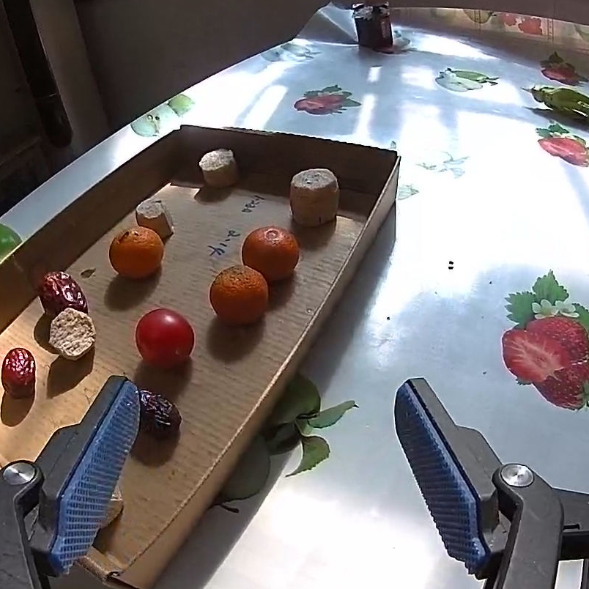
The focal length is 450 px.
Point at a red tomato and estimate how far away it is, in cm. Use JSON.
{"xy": [164, 338], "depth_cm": 21.3}
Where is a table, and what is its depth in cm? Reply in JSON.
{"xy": [418, 330], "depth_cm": 22.7}
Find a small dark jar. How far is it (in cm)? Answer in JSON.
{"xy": [373, 23], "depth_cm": 60.2}
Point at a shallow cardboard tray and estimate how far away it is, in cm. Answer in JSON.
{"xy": [366, 227], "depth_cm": 24.4}
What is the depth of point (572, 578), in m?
0.115
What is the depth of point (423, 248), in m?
0.274
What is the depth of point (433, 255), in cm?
26.8
